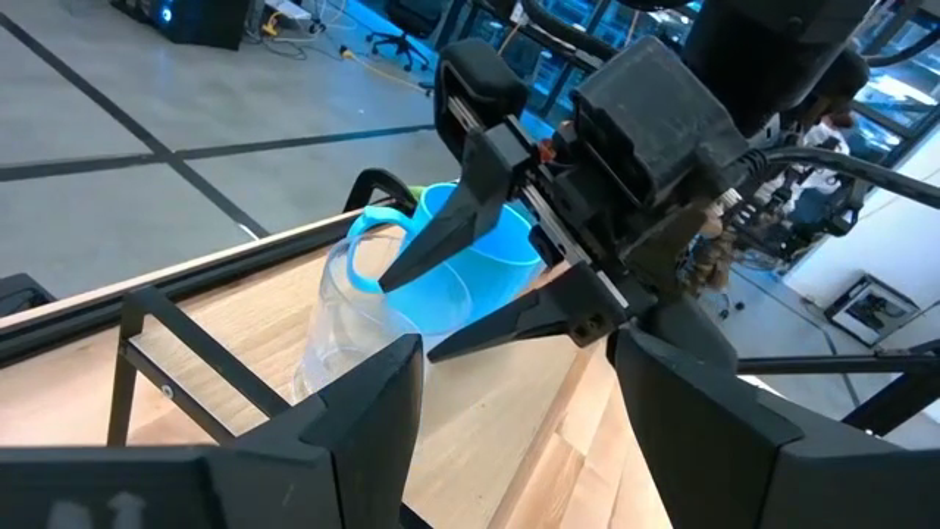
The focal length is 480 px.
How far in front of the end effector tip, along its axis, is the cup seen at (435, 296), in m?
0.162 m
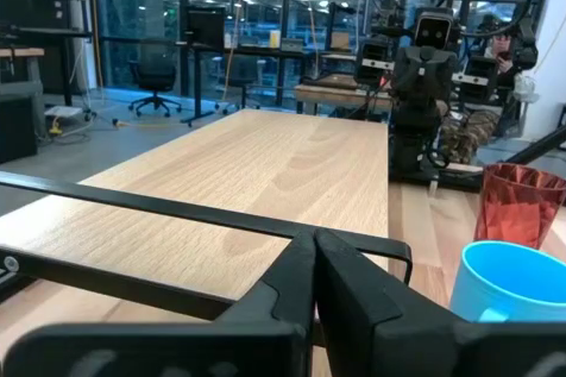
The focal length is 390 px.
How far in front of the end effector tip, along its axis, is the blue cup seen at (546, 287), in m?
0.167 m
